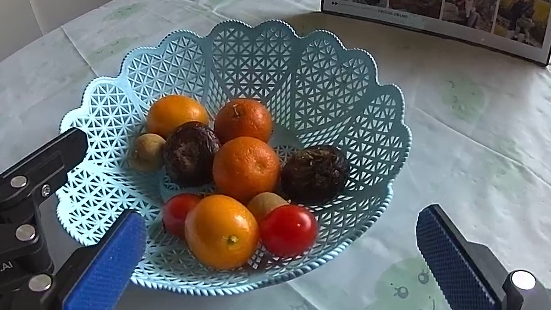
- With respect to the blue lattice basket at pixel (x=322, y=92), where is the red tomato at pixel (x=288, y=231) in depth from the camera: closer or farther?
= closer
- Image-space vertical direction needed to move the blue lattice basket at pixel (x=322, y=92) onto the red tomato at pixel (x=288, y=231): up or down?
= down
- Does the red tomato at pixel (x=288, y=231) have a width below 5 cm?
= Yep.
